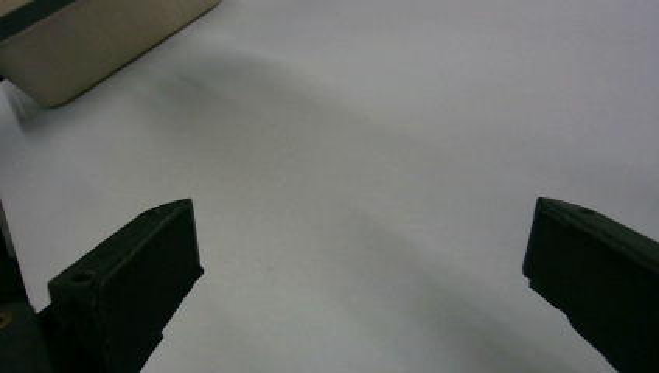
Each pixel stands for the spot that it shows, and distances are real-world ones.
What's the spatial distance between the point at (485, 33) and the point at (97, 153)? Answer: 327 mm
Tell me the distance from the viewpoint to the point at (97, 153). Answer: 288 mm
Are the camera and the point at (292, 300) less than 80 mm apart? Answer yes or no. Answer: No
